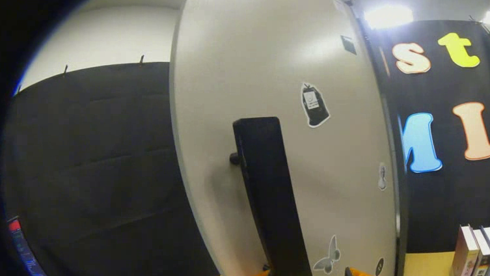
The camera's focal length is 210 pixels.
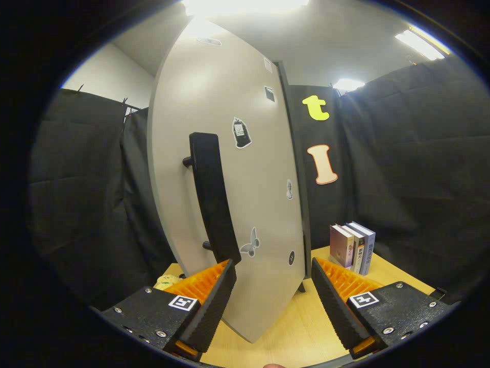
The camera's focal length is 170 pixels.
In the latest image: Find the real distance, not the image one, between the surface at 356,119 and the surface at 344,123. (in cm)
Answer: 11.4
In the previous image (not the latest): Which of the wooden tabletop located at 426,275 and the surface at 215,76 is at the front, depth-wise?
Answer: surface at 215,76
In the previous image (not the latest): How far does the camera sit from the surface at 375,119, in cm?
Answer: 27.6
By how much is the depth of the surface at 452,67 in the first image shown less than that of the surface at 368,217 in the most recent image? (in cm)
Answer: 26.7
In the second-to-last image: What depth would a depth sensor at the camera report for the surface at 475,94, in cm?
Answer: 50.6
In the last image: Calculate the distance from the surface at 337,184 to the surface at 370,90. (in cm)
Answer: 82.7
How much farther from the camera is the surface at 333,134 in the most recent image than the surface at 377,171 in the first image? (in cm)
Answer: 75.7
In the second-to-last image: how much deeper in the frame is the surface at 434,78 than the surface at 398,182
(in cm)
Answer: 38.0
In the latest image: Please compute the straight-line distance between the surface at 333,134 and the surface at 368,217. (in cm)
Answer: 70.9
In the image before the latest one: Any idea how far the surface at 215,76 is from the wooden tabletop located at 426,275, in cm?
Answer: 79.1
